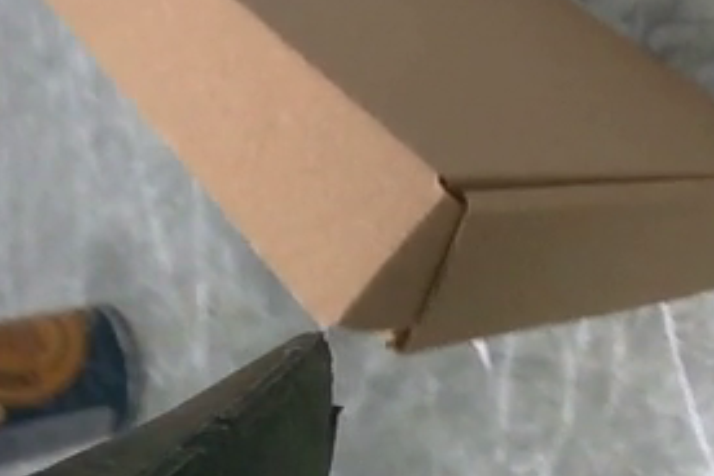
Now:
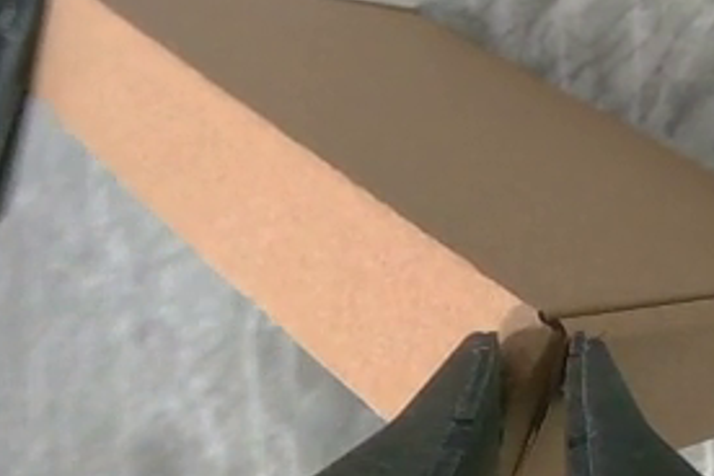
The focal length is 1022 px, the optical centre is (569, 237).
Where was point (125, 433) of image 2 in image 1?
[82, 234]
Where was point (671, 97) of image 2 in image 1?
out of view
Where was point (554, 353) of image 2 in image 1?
moved
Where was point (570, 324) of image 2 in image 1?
moved
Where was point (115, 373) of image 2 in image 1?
[74, 177]
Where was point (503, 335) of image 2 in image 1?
moved
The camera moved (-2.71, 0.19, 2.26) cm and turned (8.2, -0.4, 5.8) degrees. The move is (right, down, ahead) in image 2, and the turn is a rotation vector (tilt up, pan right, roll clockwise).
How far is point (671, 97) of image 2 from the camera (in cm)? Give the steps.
Same point in image 1: out of view, so can't triangulate
Depth by eye ≈ 28.7 cm
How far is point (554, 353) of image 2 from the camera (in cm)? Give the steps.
Same point in image 1: it moved, so can't triangulate
Depth by eye ≈ 14.9 cm
